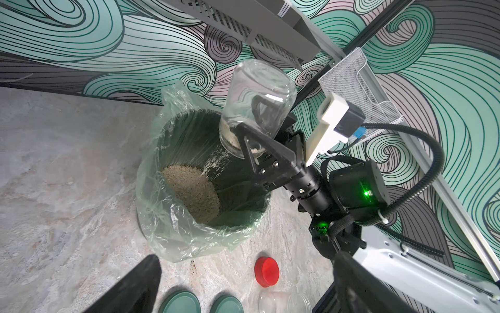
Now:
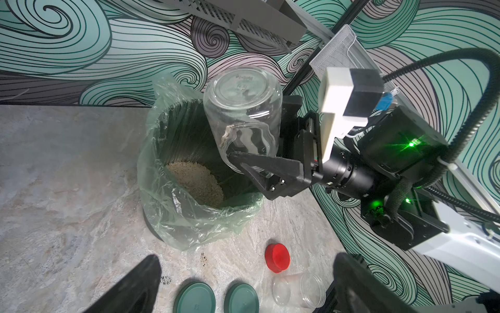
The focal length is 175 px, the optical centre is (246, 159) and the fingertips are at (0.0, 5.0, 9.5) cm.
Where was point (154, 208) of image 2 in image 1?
[149, 218]
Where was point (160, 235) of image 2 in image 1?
[153, 245]
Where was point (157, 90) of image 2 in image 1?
[165, 97]
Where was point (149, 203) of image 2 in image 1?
[145, 212]
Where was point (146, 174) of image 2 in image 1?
[145, 184]
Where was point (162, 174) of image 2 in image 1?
[162, 188]
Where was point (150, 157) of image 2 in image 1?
[151, 167]
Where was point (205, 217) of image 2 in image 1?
[201, 236]
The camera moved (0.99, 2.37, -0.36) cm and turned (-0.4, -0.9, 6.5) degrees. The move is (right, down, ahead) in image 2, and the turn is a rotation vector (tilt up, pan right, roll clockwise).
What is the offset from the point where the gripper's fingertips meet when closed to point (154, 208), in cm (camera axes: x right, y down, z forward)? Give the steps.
Same point in image 1: (149, 218)
Lens distortion: small
Without the rotation = (149, 218) rotated by (0.4, 0.9, -6.5) degrees = (160, 226)
Shift in y = 226 - 208 = 18 px
Pixels from centre = 226 - 159 = 67 px
Depth = (focal length * move down - pixels from centre * move ahead) / shift = (175 * 2.37 - 67 * (-0.36)) / 18 = (414.75 - (-24.12)) / 18 = 438.87 / 18 = 24.4 cm
Right of the camera ~ -12.9 cm
Down from the camera ~ 6.4 cm
From the fingertips = (right, down, depth) - fingertips = (-12.9, 6.4, 24.4) - (0.0, 5.0, 9.5) = (-12.9, 1.4, 14.9) cm
Is that point where the fingertips would close? no
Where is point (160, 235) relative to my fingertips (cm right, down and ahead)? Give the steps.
Same point in image 1: (153, 245)
Lens distortion: small
Without the rotation = (153, 245) rotated by (0.4, 0.9, -6.5) degrees = (167, 253)
Shift in y = 253 - 235 = 18 px
Pixels from centre = 253 - 159 = 94 px
Depth = (focal length * move down - pixels from centre * move ahead) / shift = (175 * 2.37 - 94 * (-0.36)) / 18 = (414.75 - (-33.84)) / 18 = 448.59 / 18 = 24.9 cm
Right of the camera ~ -12.3 cm
Down from the camera ~ 10.0 cm
From the fingertips = (right, down, depth) - fingertips = (-12.3, 10.0, 24.9) - (0.0, 5.0, 9.5) = (-12.3, 5.0, 15.4) cm
Is that point where the fingertips would close? no
